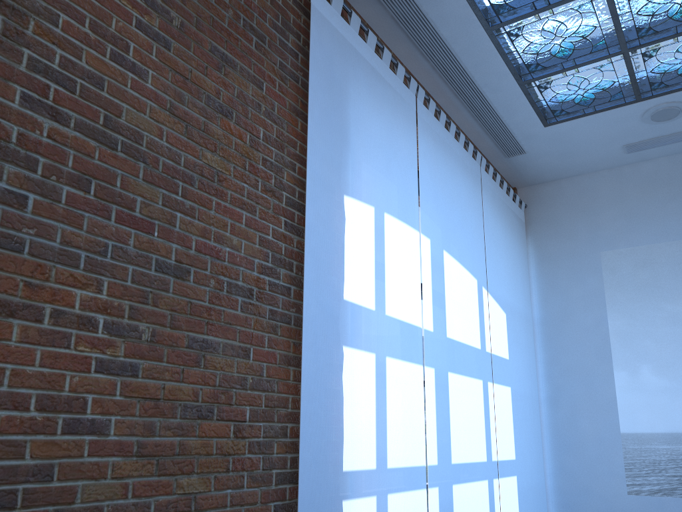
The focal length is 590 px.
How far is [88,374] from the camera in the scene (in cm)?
191

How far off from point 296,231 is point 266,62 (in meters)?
0.86

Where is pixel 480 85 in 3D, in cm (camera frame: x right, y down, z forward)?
(113, -157, 479)

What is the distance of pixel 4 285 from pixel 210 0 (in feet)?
5.39

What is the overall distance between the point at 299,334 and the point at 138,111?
4.09ft

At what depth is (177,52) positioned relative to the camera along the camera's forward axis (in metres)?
2.45

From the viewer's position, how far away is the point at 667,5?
3.92 meters

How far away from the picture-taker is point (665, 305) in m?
5.64

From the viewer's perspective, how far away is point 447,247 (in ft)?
14.7

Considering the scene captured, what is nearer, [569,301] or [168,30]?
[168,30]

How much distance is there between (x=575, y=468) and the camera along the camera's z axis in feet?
18.9

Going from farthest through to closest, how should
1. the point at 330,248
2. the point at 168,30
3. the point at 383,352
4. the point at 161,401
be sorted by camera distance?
the point at 383,352, the point at 330,248, the point at 168,30, the point at 161,401

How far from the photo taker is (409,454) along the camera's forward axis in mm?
3509

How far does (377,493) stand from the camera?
124 inches

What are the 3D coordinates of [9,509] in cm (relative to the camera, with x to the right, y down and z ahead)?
(-92, 64, 165)

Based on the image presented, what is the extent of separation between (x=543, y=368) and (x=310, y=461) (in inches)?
162

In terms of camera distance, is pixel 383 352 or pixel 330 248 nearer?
pixel 330 248

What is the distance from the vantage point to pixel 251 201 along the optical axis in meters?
2.72

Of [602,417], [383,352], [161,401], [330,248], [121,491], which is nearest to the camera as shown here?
[121,491]

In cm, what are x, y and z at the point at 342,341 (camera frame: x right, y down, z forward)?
(1, 32, 306)

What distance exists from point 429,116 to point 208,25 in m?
2.29

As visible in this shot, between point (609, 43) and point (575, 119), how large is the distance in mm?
1049
